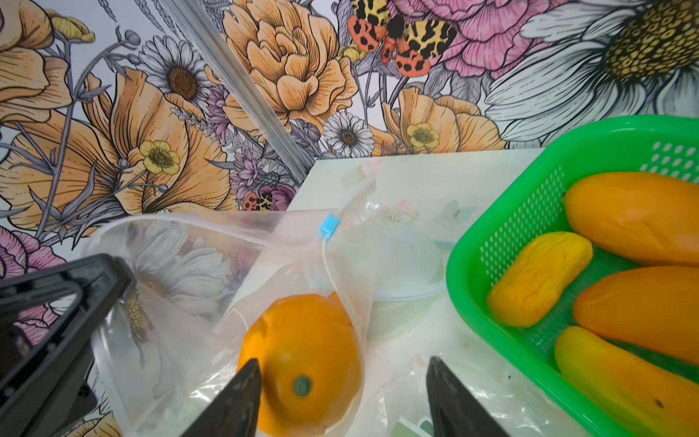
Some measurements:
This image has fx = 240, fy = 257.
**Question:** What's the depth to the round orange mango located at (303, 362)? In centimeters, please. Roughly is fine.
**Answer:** 9 cm

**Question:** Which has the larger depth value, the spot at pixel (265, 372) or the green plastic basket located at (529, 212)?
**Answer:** the green plastic basket located at (529, 212)

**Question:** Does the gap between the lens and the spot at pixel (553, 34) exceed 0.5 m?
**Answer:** no

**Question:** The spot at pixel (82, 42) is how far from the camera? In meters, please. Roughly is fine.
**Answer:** 0.36 m

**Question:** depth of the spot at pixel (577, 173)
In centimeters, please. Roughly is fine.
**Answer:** 29 cm

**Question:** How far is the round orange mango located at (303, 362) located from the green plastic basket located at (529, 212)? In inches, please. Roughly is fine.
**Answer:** 12 in

